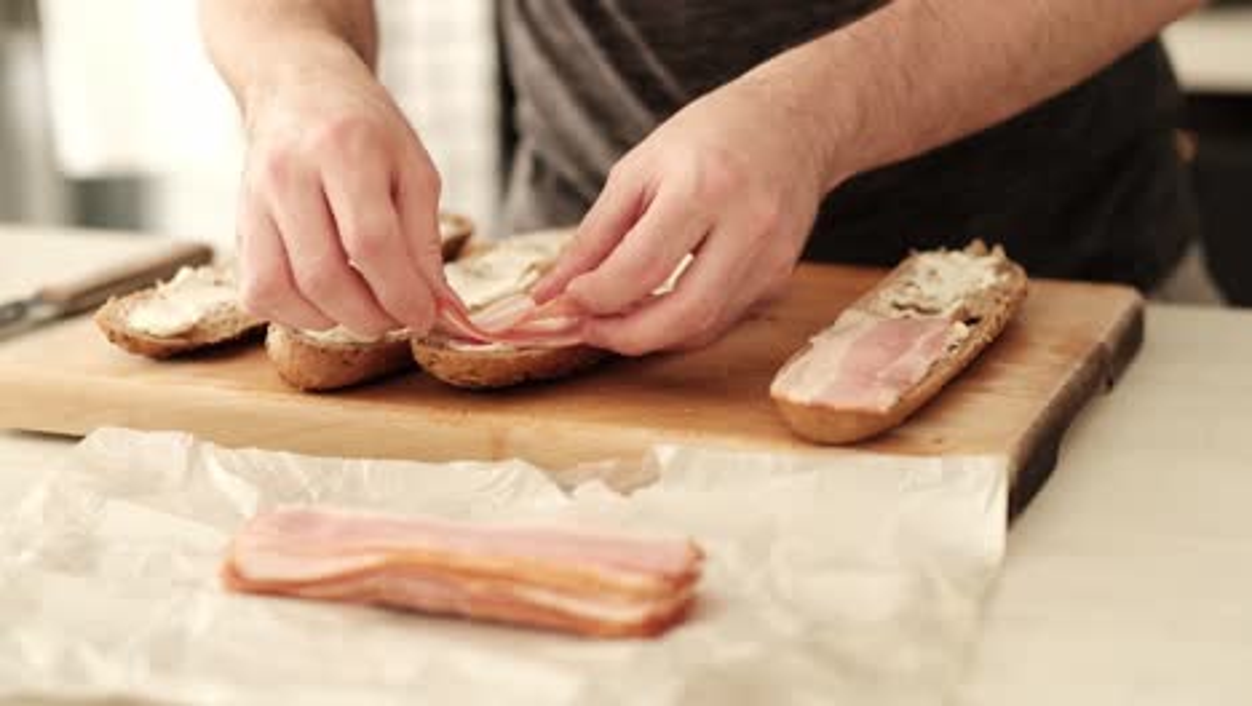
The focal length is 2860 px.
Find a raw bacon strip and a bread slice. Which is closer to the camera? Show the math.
Raw bacon strip: pixel (469, 568), depth: about 108.7 cm
Bread slice: pixel (926, 303), depth: about 141.1 cm
Comparison: 108.7 < 141.1
Answer: raw bacon strip
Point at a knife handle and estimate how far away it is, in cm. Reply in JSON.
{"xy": [124, 276], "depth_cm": 159.8}
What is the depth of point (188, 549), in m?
1.173
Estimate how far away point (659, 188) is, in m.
1.260
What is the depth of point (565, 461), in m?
1.280
